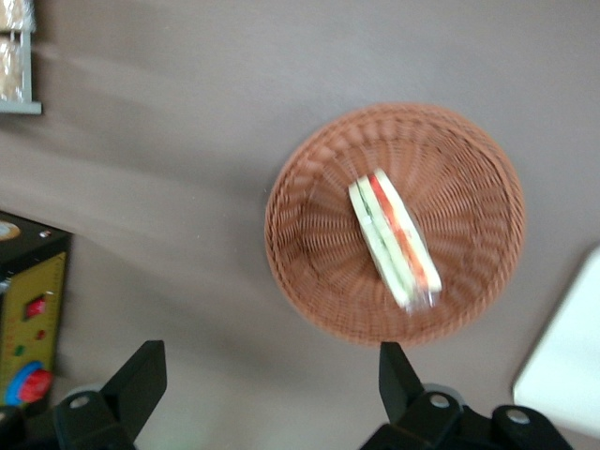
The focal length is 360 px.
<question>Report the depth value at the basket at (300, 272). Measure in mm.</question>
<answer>I'd estimate 467 mm.</answer>
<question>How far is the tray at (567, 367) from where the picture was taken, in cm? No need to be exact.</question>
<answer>About 51 cm.</answer>
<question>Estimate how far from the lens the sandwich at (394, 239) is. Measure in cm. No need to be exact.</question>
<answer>Close to 38 cm.</answer>
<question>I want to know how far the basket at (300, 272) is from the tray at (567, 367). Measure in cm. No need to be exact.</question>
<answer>Best guess: 40 cm.</answer>
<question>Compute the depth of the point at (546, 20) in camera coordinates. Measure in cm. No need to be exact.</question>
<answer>40 cm or so.</answer>
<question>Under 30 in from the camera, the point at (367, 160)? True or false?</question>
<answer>True.</answer>
